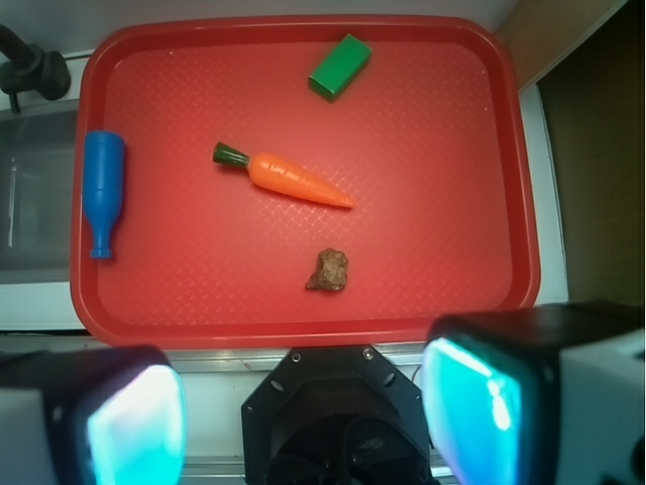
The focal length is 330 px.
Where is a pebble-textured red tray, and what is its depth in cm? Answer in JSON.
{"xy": [423, 253], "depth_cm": 30.5}
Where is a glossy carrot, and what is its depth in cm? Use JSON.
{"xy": [287, 177], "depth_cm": 29.1}
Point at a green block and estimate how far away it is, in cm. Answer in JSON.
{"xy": [339, 68], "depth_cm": 30.5}
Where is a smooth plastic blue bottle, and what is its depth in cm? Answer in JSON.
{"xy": [102, 190], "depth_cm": 28.0}
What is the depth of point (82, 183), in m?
0.288
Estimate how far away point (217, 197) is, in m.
0.306
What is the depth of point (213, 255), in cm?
30.1
